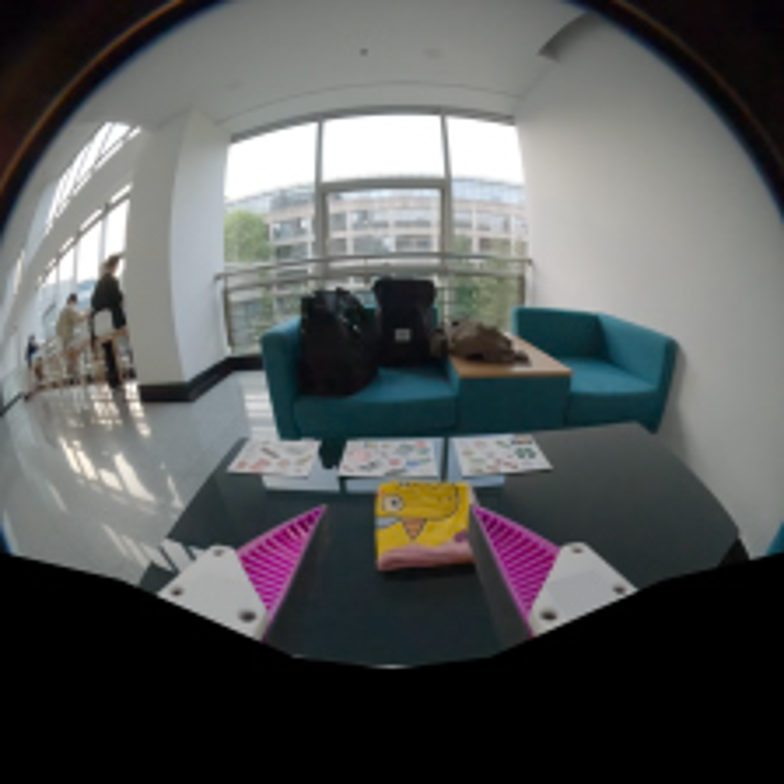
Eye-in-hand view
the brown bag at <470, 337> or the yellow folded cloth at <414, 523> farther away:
The brown bag
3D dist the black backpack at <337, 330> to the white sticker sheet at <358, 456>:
501 millimeters
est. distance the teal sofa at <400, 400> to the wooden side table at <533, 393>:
491 millimeters
